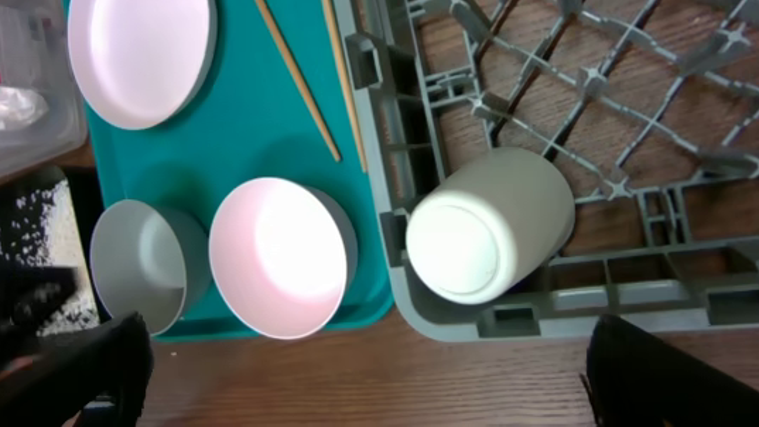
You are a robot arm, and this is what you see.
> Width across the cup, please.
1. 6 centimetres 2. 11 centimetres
1
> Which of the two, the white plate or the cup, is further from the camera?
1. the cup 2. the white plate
2
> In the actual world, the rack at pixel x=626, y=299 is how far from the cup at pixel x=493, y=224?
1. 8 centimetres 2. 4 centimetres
1
